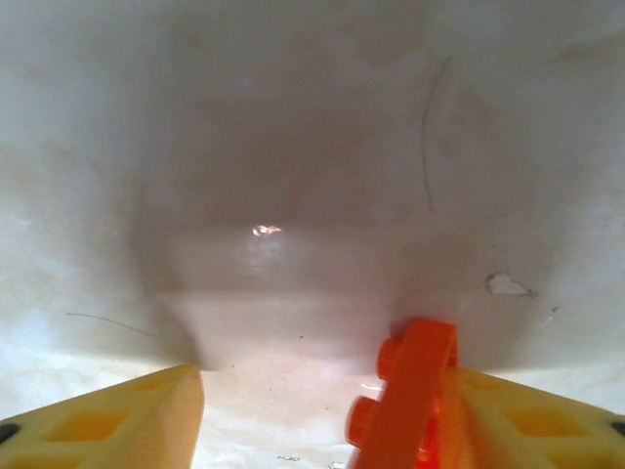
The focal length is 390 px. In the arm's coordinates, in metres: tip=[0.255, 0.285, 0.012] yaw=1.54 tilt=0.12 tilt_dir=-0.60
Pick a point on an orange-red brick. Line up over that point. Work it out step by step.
Orange-red brick: pixel (405, 392)
Where the gripper would land: (316, 370)
Gap right in the picture ≈ 0.017 m
Gap up in the picture ≈ 0.017 m (measured parallel to the ground, though from here the point appears below the landing spot)
Picture right, in the arm's axes = (cos(yaw), sin(yaw)) = (cos(1.54), sin(1.54)) = (0.031, 1.000)
Picture up, in the arm's axes = (-sin(yaw), cos(yaw)) = (-1.000, 0.031)
Move = gap right × picture right + gap up × picture up = 0.017 × (0.031, 1.000) + 0.017 × (-1.000, 0.031) = (-0.016, 0.018) m
New position = tip + move = (0.255, 0.285) + (-0.016, 0.018) = (0.239, 0.303) m
Length of the move = √((-0.016)² + 0.018²) = 0.024 m
Already lined up (within 0.02 m)? 0.024 ≥ 0.02, so no
